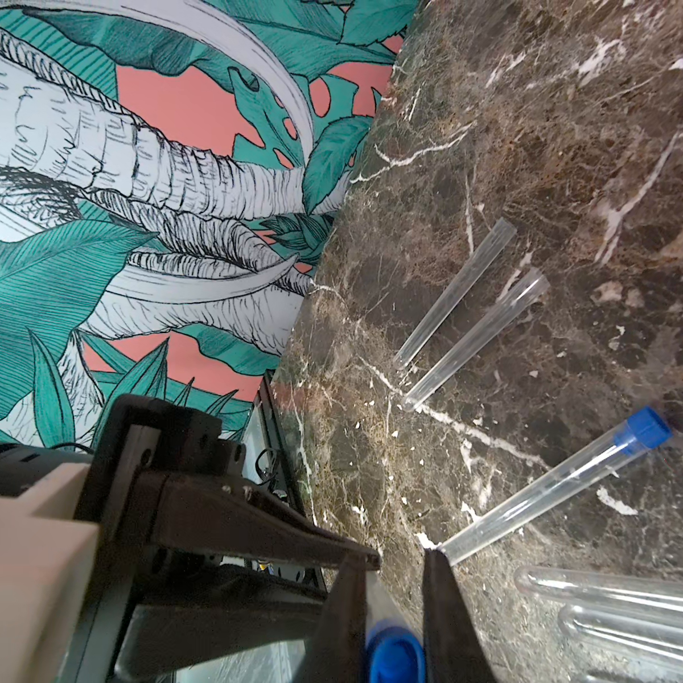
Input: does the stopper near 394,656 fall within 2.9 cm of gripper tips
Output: yes
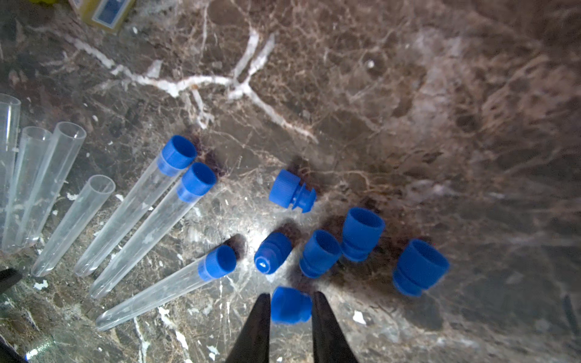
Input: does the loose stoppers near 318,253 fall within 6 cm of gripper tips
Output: yes
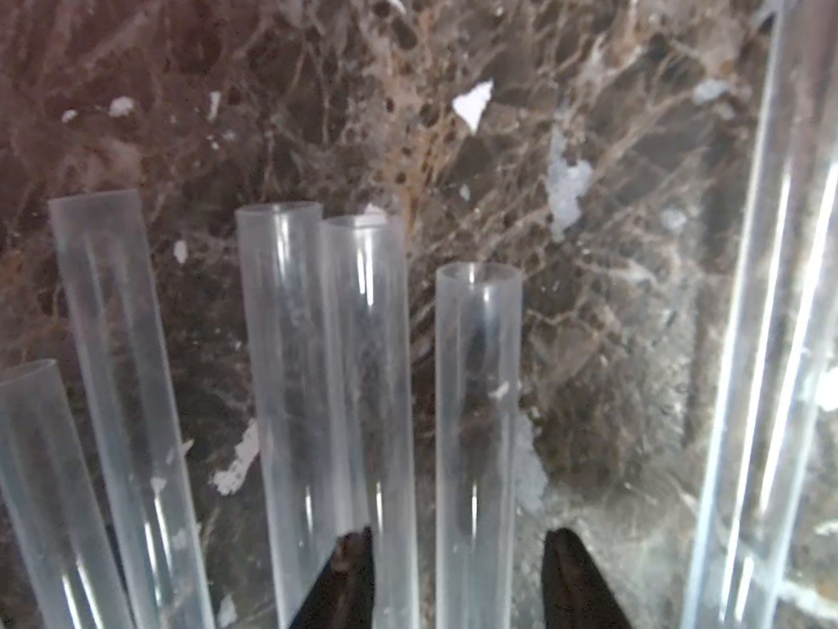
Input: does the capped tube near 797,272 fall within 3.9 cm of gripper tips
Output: no
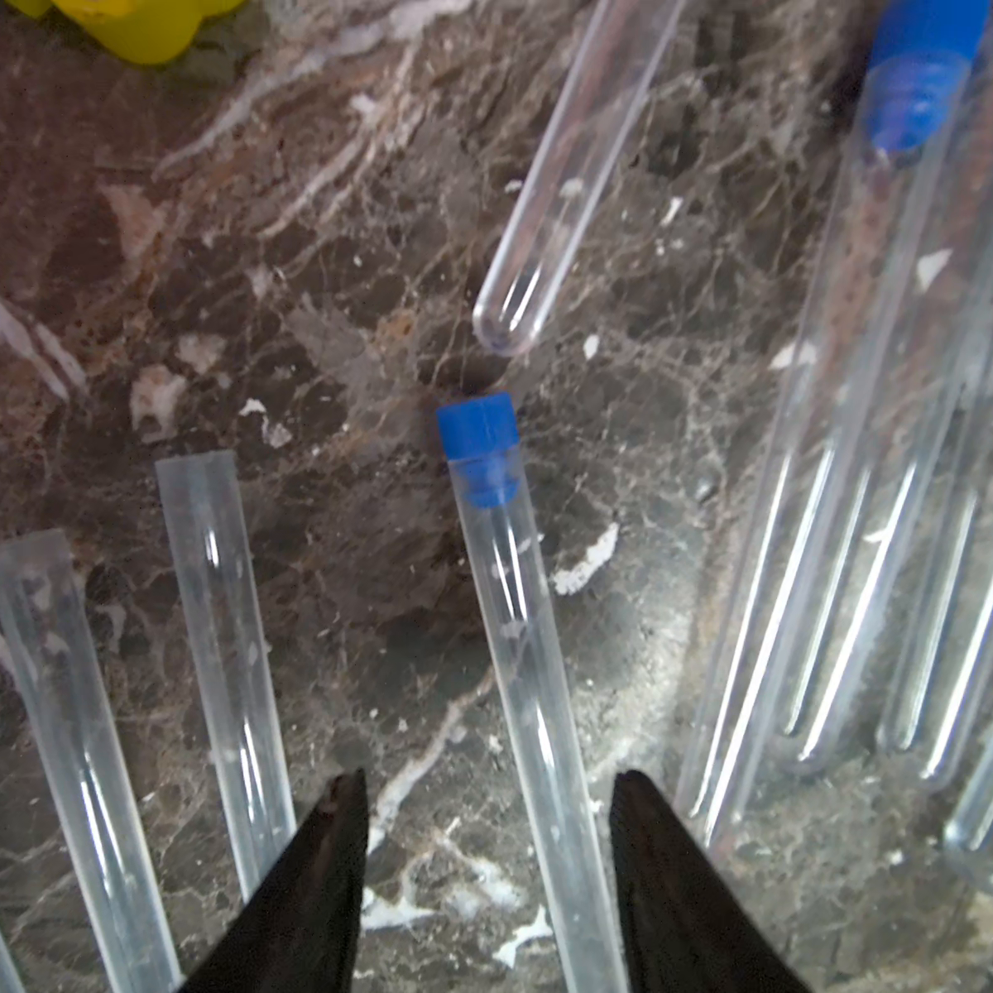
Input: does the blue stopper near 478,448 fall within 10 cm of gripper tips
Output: yes
